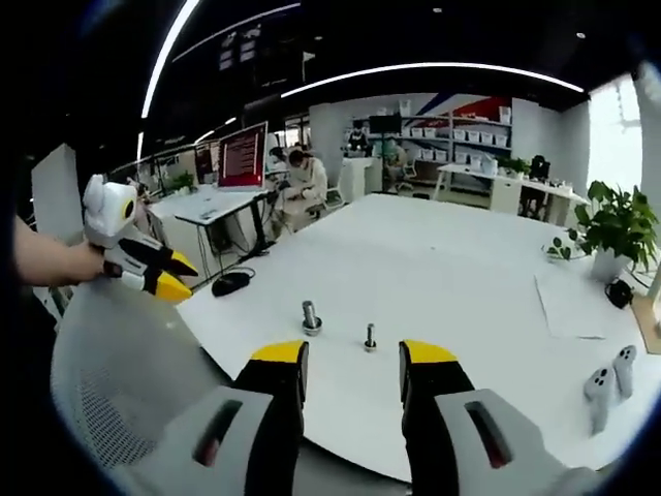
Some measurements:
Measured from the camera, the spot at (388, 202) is 114 centimeters away.
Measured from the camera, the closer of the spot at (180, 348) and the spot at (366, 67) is the spot at (180, 348).
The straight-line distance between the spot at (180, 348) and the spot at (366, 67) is 529 centimeters.
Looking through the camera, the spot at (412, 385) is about 6 centimeters away.
